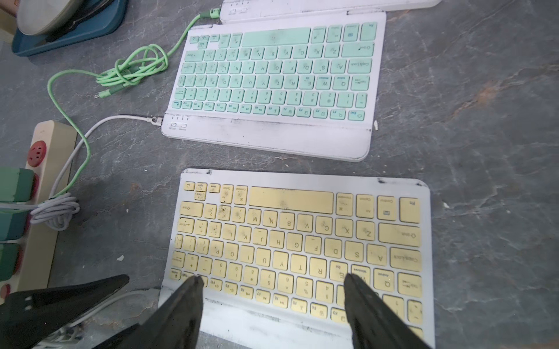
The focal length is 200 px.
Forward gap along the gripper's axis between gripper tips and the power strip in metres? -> approximately 0.209 metres
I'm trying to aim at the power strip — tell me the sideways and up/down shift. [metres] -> 0.322 metres to the left, 0.001 metres up
